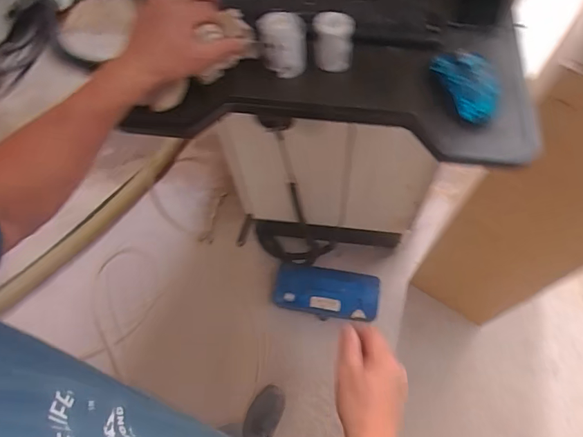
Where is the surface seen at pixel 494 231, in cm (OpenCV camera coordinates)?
(51.2, 3.4, 104.5)

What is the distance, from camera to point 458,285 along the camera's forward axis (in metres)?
1.358

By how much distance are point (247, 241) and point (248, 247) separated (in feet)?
0.082

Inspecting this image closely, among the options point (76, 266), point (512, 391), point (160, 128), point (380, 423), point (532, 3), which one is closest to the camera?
point (380, 423)

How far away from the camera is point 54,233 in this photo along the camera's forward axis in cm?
166.0

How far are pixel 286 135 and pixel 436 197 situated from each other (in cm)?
92.0

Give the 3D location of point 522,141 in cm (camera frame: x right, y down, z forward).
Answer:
(28.5, -9.5, 50.6)

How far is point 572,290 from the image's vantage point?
148.2cm

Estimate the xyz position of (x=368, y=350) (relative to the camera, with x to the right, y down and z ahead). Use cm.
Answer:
(8.6, 14.5, 47.1)

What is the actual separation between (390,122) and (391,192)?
69.5 centimetres

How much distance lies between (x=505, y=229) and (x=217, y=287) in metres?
1.007

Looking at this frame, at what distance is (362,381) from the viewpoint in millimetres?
448

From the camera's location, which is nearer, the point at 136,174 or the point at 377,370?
the point at 377,370

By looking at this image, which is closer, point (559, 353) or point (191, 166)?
point (559, 353)

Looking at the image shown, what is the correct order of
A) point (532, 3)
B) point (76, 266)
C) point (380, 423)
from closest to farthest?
point (380, 423) < point (532, 3) < point (76, 266)

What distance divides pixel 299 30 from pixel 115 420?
450 mm

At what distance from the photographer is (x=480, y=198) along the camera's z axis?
99.2cm

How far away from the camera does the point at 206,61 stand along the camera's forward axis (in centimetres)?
50.0

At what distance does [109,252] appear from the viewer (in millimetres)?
1632

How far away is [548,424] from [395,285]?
2.083ft

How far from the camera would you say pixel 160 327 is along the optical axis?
1522mm

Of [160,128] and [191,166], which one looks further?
[191,166]

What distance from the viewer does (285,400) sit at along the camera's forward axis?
1412mm
